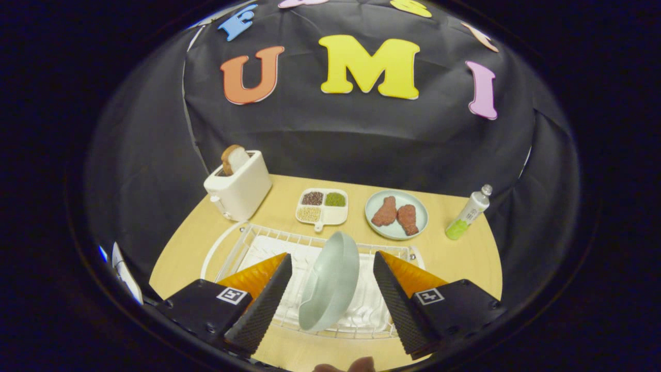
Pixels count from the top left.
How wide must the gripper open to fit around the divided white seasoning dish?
6.3 inches
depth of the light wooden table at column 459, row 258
13.6 inches
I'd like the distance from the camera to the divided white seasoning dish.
20.4 inches
